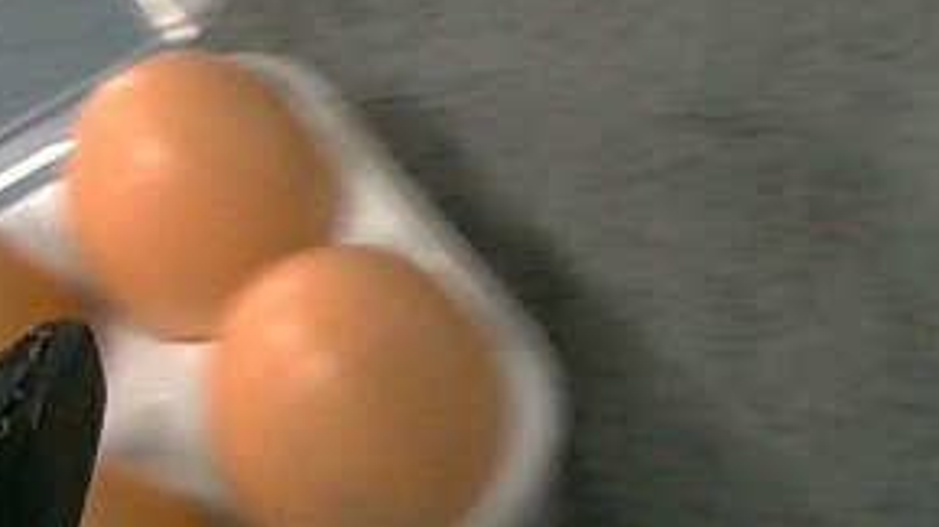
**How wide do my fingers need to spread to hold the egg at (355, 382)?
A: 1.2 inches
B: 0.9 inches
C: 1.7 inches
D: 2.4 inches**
C

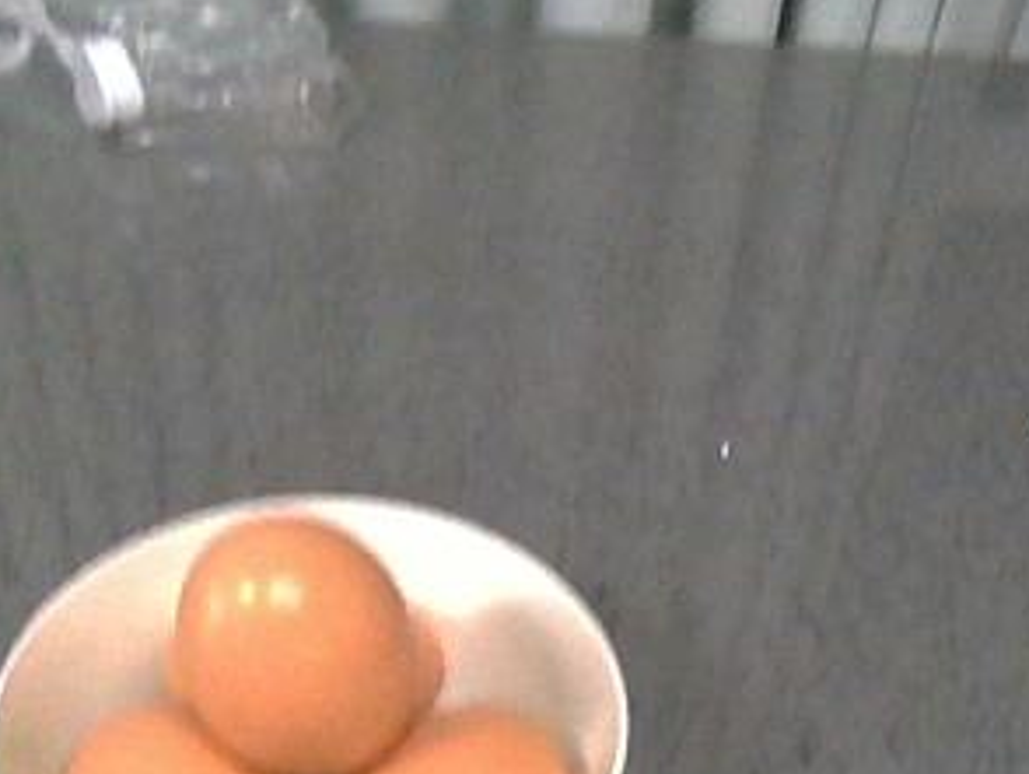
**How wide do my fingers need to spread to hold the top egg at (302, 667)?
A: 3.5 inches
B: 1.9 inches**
B

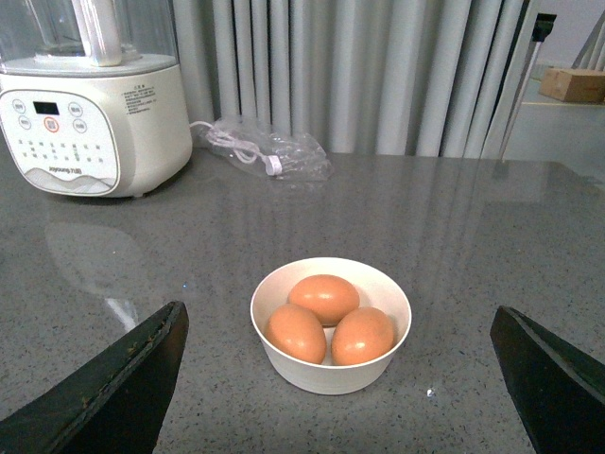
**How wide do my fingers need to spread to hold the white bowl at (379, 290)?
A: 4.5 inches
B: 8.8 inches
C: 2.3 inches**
A

